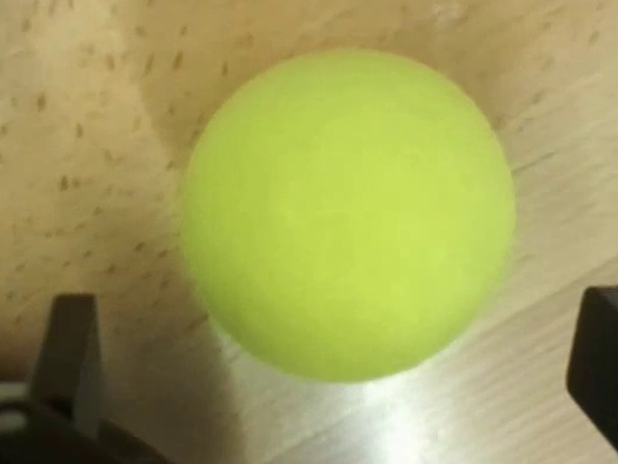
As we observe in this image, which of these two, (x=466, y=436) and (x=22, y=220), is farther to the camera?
(x=466, y=436)

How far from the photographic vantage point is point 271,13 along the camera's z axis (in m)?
0.177

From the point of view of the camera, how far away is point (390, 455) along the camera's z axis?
0.222 metres

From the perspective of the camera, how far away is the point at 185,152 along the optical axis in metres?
0.186

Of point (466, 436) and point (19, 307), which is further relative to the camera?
point (466, 436)

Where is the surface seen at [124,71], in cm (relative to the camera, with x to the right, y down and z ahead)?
(-3.8, -3.3, 17.8)

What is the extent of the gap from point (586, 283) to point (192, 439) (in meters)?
0.102

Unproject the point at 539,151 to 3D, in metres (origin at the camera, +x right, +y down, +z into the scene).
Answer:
(0.049, -0.017, 0.195)

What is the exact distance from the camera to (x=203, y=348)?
0.670 ft

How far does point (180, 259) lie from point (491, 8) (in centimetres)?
8.4

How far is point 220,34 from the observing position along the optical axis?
0.177 meters

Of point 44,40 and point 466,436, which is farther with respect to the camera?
point 466,436

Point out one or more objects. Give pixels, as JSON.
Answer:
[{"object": "yellow ball", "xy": [349, 214]}]

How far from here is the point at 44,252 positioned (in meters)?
0.191

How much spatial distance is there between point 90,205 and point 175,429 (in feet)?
0.205

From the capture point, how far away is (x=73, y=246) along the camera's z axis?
0.191m

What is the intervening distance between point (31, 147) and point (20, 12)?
0.091 feet

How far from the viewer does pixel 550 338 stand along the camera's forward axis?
0.213 metres
